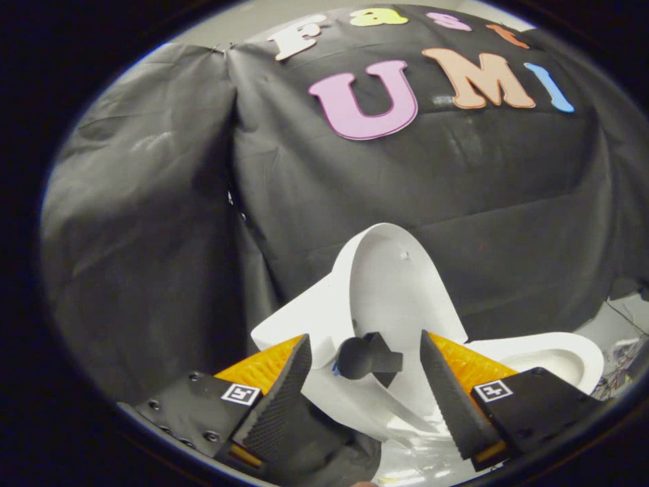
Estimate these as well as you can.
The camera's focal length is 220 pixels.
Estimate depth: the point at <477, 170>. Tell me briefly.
The point at <477, 170> has a depth from the camera of 49.4 cm.

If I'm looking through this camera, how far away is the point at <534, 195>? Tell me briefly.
The point at <534, 195> appears at a camera distance of 44.8 cm.

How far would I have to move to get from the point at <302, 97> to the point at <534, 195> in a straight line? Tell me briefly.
The distance separating the point at <302, 97> and the point at <534, 195> is roughly 83.4 cm.

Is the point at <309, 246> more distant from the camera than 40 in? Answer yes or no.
no

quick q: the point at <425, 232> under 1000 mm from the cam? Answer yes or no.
yes

